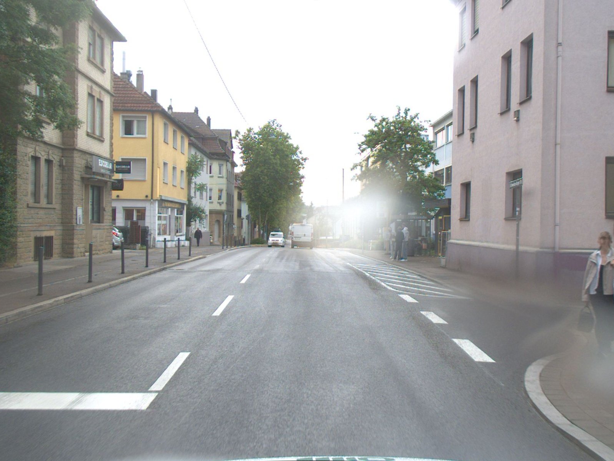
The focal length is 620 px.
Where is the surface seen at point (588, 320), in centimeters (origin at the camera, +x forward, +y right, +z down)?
(806, 368, 112)

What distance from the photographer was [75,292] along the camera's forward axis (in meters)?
13.2

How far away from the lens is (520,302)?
588 inches

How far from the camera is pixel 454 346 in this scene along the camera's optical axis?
8.40m

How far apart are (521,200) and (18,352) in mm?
13680

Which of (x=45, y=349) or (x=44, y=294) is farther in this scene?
(x=44, y=294)

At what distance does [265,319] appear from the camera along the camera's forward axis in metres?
10.1

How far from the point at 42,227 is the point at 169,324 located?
17113 millimetres

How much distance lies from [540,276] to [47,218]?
18864 millimetres

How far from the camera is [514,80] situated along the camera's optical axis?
18.6 metres

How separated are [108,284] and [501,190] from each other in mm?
12071

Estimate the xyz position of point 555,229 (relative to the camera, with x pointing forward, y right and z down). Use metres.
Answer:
(16.25, 6.53, -0.03)

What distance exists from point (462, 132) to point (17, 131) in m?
16.7

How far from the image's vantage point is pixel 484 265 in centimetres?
2074

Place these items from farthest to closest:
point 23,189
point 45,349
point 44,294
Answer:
point 23,189 → point 44,294 → point 45,349

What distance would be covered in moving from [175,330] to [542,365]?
4994 millimetres

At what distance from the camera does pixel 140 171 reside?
43.0 m

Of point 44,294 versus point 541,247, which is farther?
point 541,247

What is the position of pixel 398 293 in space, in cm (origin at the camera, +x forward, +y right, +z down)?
(1547, 228, 150)

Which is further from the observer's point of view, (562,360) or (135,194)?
(135,194)

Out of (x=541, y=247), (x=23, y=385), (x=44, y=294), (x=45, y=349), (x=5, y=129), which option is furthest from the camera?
(x=5, y=129)

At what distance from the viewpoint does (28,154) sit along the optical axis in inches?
911

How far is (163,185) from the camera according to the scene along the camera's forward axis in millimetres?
44225
